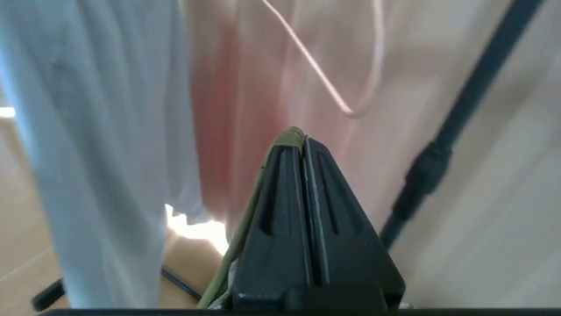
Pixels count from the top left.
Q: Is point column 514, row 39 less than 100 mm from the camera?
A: no
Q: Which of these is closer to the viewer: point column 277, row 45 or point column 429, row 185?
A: point column 429, row 185
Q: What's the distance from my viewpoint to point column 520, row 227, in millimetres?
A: 519 mm
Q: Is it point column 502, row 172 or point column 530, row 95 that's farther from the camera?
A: point column 502, row 172
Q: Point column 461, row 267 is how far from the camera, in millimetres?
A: 615 mm
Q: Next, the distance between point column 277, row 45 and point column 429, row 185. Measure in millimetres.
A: 442 mm
